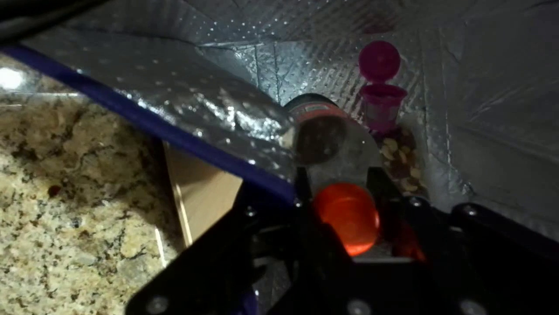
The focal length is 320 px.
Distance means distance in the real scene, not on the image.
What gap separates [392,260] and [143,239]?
20.3 centimetres

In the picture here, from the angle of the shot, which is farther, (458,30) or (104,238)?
(458,30)

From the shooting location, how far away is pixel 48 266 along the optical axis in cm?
24.7

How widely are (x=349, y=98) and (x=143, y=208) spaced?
0.28 metres

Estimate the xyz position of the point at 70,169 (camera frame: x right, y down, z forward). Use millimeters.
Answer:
(-153, 8, 233)

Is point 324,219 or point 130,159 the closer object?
point 324,219

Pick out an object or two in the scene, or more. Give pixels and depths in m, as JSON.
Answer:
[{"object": "nut packet", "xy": [399, 162], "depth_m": 0.391}, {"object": "pink lidded cup", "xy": [381, 103], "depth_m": 0.388}, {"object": "cap", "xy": [347, 218], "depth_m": 0.136}]

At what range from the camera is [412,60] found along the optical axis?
0.41 metres

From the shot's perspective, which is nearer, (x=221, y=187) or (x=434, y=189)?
(x=221, y=187)

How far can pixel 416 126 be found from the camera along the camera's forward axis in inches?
16.36

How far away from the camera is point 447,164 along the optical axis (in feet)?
1.41

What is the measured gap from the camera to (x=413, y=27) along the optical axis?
0.40 meters

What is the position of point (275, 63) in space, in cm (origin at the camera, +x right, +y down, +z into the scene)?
(-0.8, -12.2, 41.2)

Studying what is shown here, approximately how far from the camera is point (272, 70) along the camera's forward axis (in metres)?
0.41

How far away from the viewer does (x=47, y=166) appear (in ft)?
0.76

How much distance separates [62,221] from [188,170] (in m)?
0.10

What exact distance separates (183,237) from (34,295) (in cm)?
12.6

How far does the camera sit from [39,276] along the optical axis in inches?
9.80
